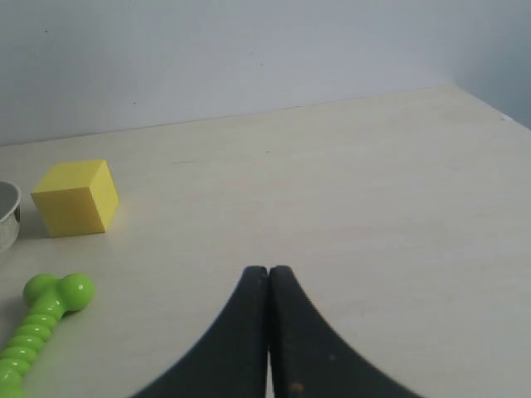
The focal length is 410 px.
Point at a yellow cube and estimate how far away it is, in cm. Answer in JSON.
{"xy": [76, 196], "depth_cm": 41.1}
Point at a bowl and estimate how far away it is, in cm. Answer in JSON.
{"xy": [13, 215], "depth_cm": 40.2}
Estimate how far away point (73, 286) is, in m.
0.33
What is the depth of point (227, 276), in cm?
36.4
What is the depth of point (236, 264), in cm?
37.5
